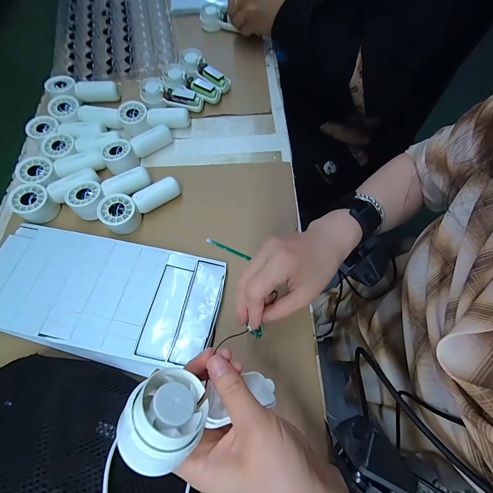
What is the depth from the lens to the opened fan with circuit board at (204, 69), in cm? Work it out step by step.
Edges: (183, 50), (226, 92)
Real size across the view ~ 11.1 cm
Size in pixels = sqrt((226 - 183)**2 + (92 - 50)**2) = 60 px
Focal length ~ 240 px
Distance from the camera = focal length * real size / size in pixels = 240 * 11.1 / 60 = 44.4 cm
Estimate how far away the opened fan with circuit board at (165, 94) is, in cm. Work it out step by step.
Edges: (139, 92), (202, 99)
Real size across the view ~ 11.1 cm
Size in pixels = sqrt((202 - 139)**2 + (99 - 92)**2) = 63 px
Distance from the camera = focal length * real size / size in pixels = 240 * 11.1 / 63 = 42.3 cm
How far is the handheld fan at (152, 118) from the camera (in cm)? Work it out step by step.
Edges: (119, 120), (187, 109)
Real size across the view ~ 11.5 cm
Size in pixels = sqrt((187 - 119)**2 + (120 - 109)**2) = 69 px
Distance from the camera = focal length * real size / size in pixels = 240 * 11.5 / 69 = 40.0 cm
